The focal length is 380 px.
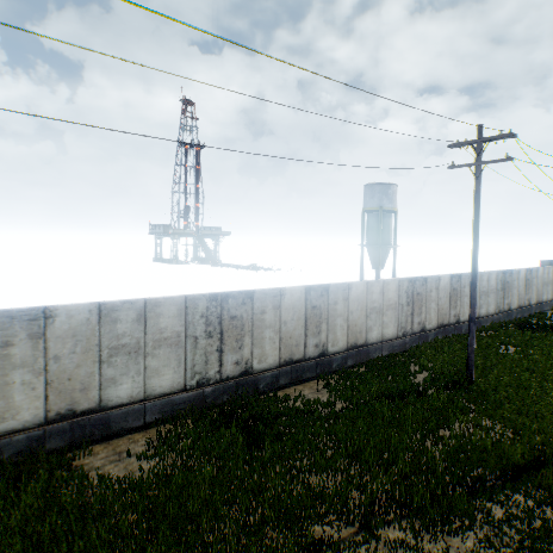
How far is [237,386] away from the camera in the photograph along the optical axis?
1320cm

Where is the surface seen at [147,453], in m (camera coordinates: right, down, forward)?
(-3.18, 4.37, 9.83)

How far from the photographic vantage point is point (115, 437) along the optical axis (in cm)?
1097

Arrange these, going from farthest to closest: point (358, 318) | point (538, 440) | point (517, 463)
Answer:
point (358, 318) > point (538, 440) > point (517, 463)

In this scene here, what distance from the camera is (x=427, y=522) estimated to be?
24.7 ft

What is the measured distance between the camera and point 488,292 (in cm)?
2449

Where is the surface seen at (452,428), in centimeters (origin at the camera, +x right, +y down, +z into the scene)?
(519, 446, 1137)

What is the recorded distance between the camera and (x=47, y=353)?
970 centimetres

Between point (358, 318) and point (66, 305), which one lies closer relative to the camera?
point (66, 305)

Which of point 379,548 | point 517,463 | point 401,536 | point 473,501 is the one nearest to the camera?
point 379,548

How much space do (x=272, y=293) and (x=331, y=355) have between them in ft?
13.8

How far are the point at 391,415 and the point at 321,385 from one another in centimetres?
357

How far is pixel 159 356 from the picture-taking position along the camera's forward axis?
37.6ft

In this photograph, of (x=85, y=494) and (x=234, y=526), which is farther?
(x=85, y=494)

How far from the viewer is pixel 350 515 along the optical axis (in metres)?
8.03

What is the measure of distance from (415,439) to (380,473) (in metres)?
2.20

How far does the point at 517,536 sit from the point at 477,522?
0.69m

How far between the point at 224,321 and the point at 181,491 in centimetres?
523

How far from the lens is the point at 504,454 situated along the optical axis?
9932mm

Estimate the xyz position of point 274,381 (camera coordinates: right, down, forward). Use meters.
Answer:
(-0.04, 3.83, 14.16)

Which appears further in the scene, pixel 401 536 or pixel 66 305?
pixel 66 305

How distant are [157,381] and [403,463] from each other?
22.9ft

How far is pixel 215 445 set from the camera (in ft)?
32.7
